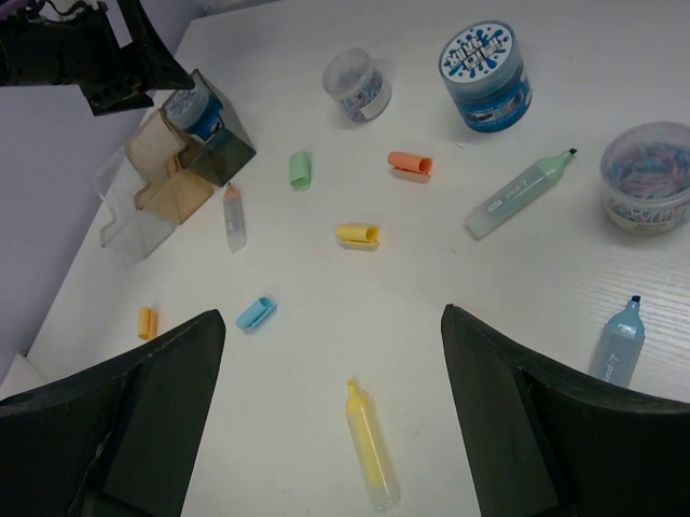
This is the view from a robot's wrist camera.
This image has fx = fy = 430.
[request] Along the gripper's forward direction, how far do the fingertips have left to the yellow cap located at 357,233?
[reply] About 20.6 cm
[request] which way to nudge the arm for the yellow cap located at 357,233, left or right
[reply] Right
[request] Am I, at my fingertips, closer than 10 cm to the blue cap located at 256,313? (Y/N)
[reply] N
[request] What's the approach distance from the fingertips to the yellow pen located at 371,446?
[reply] About 2.6 cm
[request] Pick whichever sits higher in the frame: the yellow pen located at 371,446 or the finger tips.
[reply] The finger tips
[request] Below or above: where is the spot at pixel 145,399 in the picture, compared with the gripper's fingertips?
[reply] Below
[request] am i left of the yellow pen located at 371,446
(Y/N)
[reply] Y
